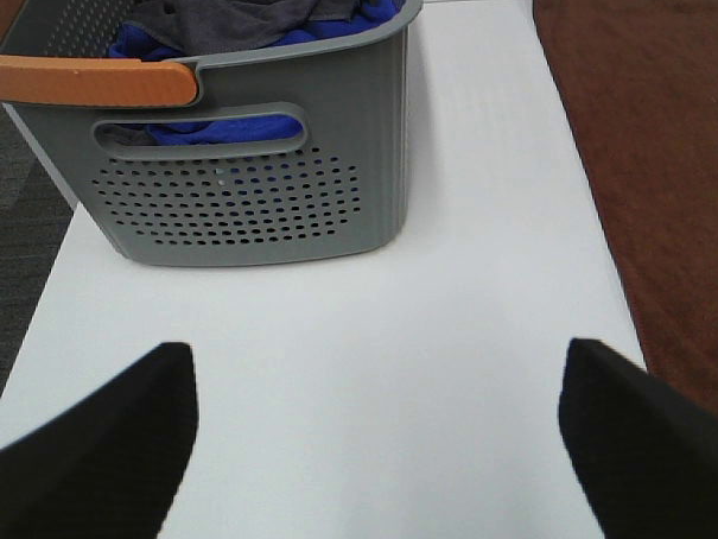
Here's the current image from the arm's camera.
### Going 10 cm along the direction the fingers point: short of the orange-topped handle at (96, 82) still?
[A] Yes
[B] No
[A] Yes

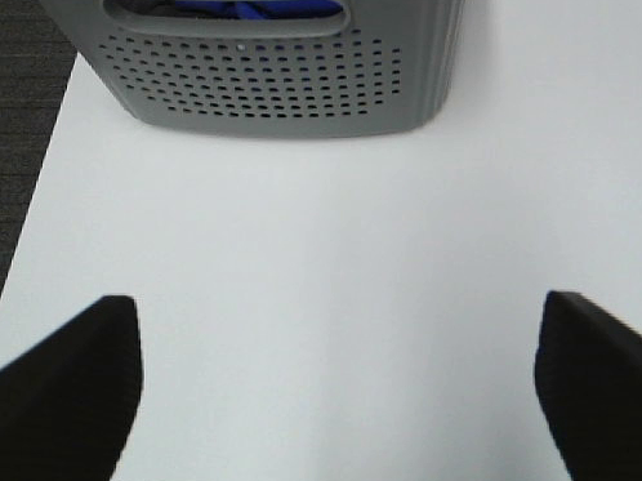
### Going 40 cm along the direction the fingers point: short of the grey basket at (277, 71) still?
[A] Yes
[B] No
[B] No

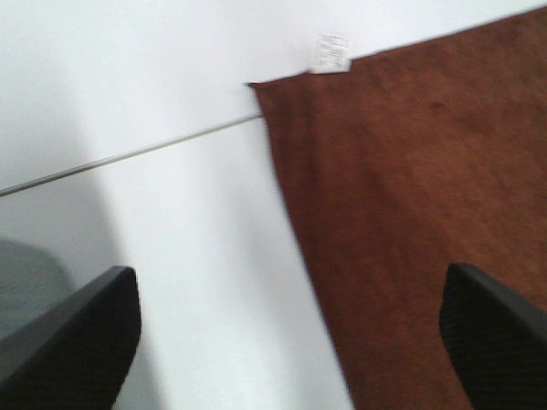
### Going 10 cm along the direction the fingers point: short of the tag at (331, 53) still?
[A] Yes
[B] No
[A] Yes

